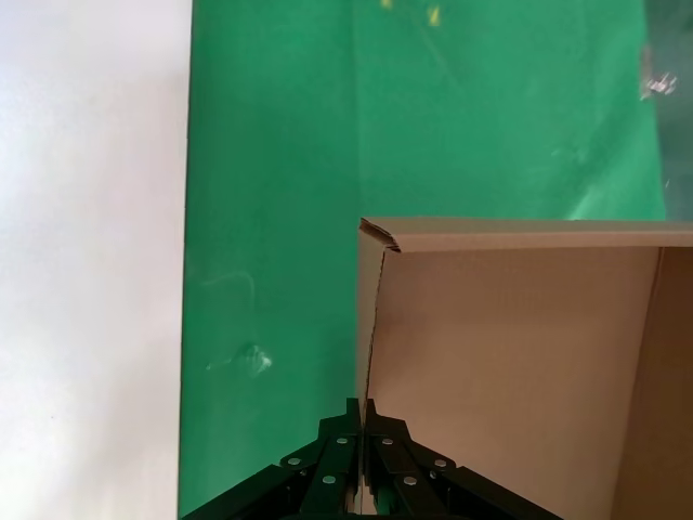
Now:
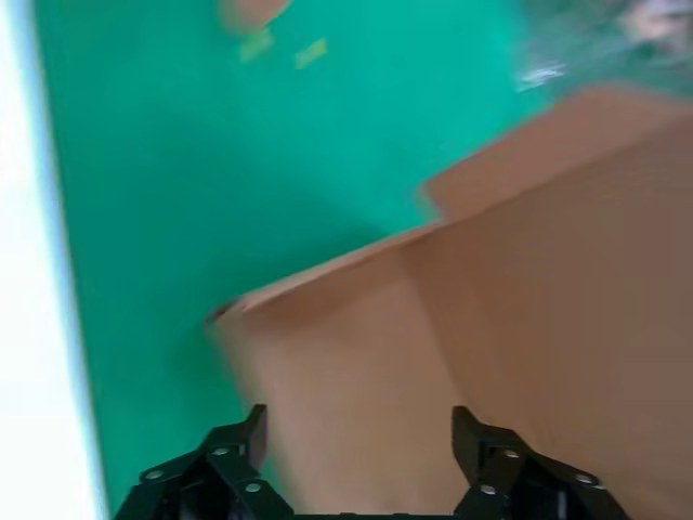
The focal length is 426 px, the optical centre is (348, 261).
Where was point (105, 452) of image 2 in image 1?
[191, 321]
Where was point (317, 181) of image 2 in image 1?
[408, 140]
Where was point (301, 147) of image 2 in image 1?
[400, 106]
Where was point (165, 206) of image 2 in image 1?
[275, 130]
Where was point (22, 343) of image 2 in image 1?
[145, 215]
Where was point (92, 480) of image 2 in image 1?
[177, 340]
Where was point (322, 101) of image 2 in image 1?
[428, 67]
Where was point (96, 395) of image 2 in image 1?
[192, 273]
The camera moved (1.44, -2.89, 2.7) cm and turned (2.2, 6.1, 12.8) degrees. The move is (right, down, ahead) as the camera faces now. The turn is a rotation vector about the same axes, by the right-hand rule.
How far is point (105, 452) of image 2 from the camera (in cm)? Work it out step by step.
In image 1: (191, 321)
Lens distortion: small
Without the rotation = (191, 321) rotated by (-2.2, -6.1, -12.8) degrees = (156, 381)
Shift in y = 381 - 452 = -71 px
Pixels from centre = 381 - 261 = 120 px
Depth = (focal length × move down - pixels from centre × move ahead) / shift = (426 × (-2.89) - 120 × 2.7) / (-71) = (-1231.14 - 324) / (-71) = -1555.14 / (-71) = 21.9 cm
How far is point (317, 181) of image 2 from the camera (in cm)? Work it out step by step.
In image 1: (408, 140)
Lens distortion: small
Without the rotation = (408, 140) rotated by (-2.2, -6.1, -12.8) degrees = (336, 153)
Shift in y = 153 - 181 = -28 px
Pixels from centre = 153 - 261 = -108 px
Depth = (focal length × move down - pixels from centre × move ahead) / shift = (426 × (-2.89) - (-108) × 2.7) / (-28) = (-1231.14 - (-291.6)) / (-28) = -939.54 / (-28) = 33.6 cm
